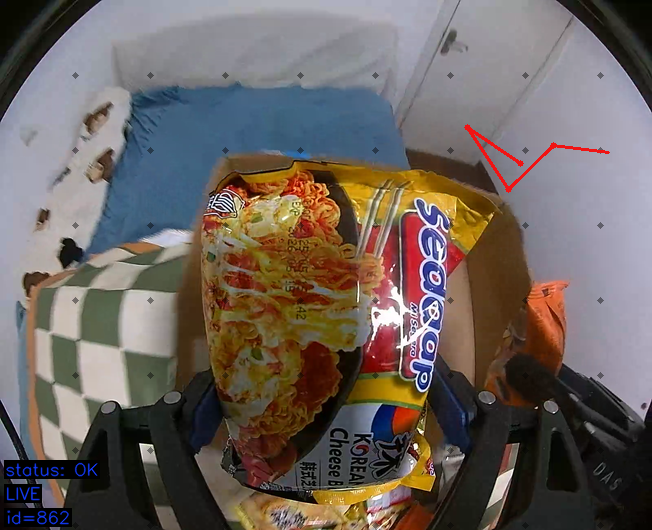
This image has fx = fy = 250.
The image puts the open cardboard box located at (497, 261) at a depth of 9.4 inches.
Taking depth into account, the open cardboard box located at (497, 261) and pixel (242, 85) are 55.2 inches apart.
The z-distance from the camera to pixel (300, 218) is 3.3 inches.
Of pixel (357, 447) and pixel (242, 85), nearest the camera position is pixel (357, 447).
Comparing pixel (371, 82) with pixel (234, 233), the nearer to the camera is pixel (234, 233).
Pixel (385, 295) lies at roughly 3.0 inches from the camera.
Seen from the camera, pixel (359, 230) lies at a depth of 3.2 inches.
